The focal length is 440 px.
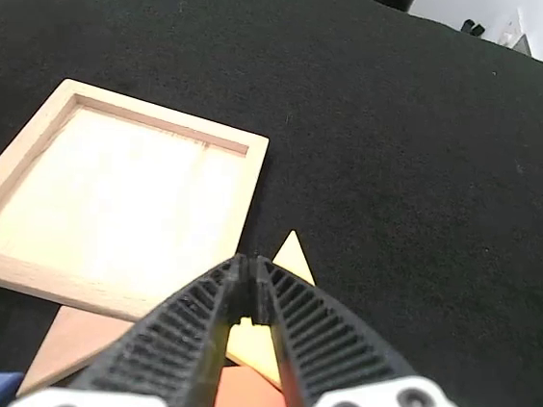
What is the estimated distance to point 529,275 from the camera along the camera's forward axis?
0.228 metres

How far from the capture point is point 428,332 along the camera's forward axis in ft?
0.663

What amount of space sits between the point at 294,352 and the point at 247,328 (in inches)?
3.88

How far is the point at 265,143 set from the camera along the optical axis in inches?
9.50

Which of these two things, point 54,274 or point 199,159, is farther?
point 199,159

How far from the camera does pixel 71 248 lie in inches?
7.64

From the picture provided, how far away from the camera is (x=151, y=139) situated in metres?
0.235

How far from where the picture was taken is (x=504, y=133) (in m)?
0.287

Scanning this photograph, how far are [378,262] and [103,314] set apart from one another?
0.419ft

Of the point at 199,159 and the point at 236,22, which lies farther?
the point at 236,22

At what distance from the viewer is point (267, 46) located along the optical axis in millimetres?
296

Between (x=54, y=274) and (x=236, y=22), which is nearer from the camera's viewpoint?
(x=54, y=274)

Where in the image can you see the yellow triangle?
(267, 336)

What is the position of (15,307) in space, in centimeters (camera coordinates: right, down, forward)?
(-10.2, 4.2, 17.9)

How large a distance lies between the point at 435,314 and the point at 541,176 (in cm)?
13.0

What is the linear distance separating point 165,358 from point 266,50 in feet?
0.808

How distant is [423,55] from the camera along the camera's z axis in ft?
1.054

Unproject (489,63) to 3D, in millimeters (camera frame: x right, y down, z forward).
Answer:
(166, -107, 329)
